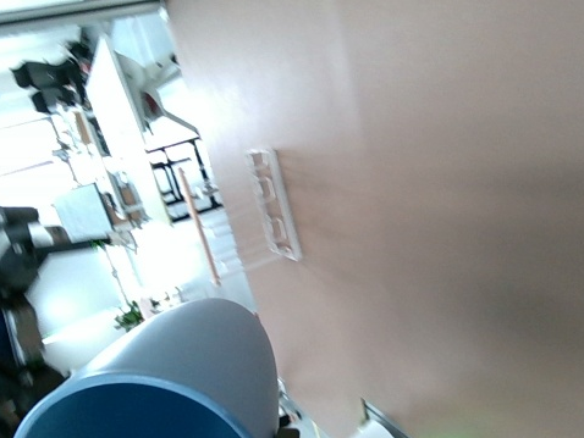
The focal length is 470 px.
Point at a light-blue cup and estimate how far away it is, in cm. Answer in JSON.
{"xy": [156, 416], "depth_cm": 20.0}
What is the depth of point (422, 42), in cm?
48.3
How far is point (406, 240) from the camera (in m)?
0.643
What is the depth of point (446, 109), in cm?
49.0
